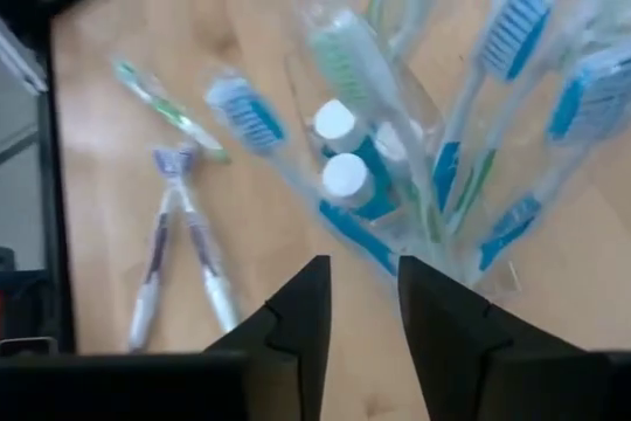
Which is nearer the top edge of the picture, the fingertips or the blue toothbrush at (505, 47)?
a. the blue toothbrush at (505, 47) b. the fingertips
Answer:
a.
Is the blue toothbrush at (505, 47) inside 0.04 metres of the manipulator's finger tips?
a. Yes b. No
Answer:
b.
